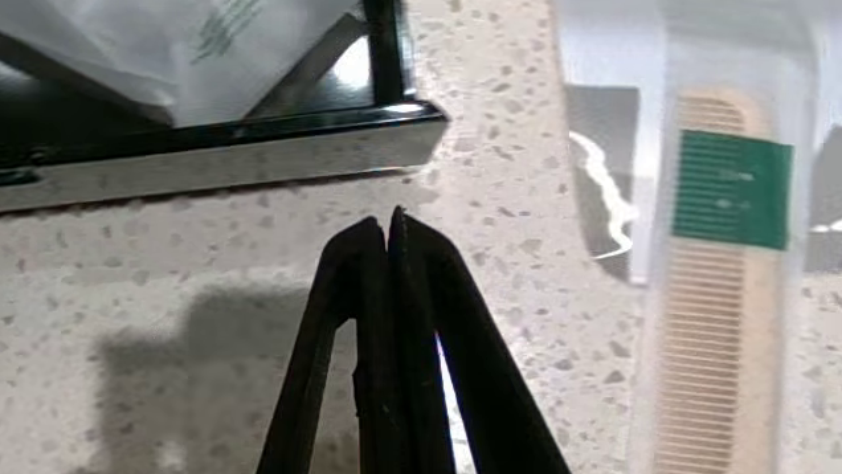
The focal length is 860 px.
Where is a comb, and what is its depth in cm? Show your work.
Location: (718, 401)
Edges: (642, 357), (783, 366)
Size in the image = sqrt((783 - 642)**2 + (366 - 357)**2) = 141 px
Physical size ~ 3.5 cm
Distance from the camera = focal length * physical size / size in the image = 860 * 3.5 / 141 = 21.3 cm
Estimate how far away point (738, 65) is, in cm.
22.5
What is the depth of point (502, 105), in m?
0.226
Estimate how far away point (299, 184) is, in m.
0.223
